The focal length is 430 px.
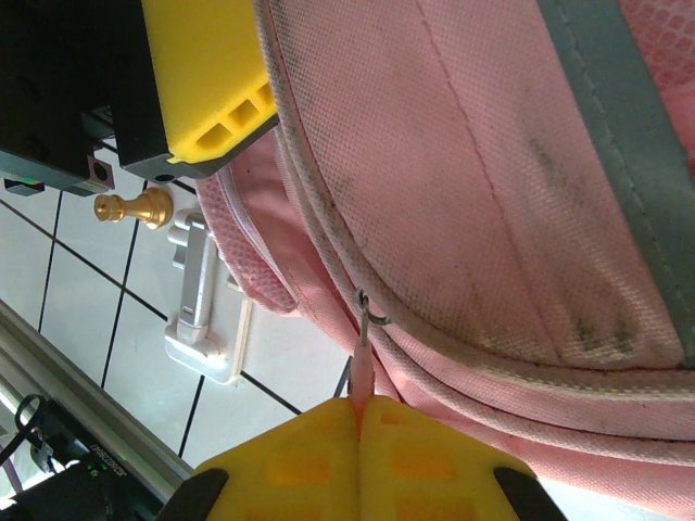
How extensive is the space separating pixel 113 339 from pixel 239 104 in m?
0.306

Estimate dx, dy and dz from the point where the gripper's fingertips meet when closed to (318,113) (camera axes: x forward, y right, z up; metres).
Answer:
(0.007, -0.009, 0.070)

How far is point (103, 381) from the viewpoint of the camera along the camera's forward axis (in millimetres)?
369

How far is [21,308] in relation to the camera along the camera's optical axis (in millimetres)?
420

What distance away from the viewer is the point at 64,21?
0.121m

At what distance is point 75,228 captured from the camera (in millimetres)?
364

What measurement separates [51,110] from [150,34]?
0.036 meters

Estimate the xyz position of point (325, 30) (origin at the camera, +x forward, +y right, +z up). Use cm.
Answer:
(10.0, -0.5, 5.5)

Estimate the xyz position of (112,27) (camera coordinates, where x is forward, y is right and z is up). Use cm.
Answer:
(12.7, -7.0, 7.1)

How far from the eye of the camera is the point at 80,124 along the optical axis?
0.392ft

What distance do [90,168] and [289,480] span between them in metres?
0.110

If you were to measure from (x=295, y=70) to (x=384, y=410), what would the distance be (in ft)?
0.259

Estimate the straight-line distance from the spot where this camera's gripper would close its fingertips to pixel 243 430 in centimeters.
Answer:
23.2

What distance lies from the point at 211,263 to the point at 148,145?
0.151 meters

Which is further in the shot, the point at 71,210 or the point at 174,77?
the point at 71,210

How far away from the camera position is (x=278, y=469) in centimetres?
6.4

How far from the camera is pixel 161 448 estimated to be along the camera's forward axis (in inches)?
13.51

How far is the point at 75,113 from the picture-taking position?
0.391 feet

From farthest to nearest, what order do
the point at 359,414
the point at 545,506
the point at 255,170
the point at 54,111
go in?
the point at 255,170 > the point at 54,111 > the point at 359,414 > the point at 545,506

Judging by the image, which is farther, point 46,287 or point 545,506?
point 46,287

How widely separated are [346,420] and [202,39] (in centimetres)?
11.0

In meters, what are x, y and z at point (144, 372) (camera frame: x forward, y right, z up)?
(0.342, -0.162, -0.086)

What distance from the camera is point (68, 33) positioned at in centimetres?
12.3

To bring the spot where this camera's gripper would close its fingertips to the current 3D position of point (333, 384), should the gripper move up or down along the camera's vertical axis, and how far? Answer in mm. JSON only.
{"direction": "down", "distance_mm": 38}

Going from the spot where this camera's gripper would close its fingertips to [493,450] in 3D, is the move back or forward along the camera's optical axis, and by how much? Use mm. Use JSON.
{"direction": "back", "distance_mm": 26}

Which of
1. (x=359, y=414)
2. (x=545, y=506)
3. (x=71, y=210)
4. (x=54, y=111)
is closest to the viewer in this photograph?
(x=545, y=506)

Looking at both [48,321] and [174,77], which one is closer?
[174,77]
